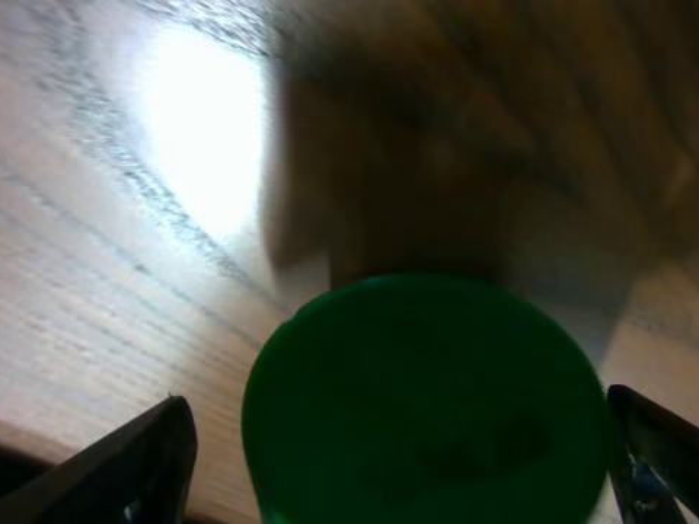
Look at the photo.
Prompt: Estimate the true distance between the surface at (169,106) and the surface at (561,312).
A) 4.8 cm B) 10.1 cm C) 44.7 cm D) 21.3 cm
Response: B) 10.1 cm

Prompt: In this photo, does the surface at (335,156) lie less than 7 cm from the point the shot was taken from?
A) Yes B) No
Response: B) No

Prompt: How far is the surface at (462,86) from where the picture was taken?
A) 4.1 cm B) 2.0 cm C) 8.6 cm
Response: C) 8.6 cm

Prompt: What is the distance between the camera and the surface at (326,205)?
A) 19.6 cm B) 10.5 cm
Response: B) 10.5 cm

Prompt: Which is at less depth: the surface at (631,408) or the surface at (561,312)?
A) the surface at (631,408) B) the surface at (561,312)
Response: A) the surface at (631,408)

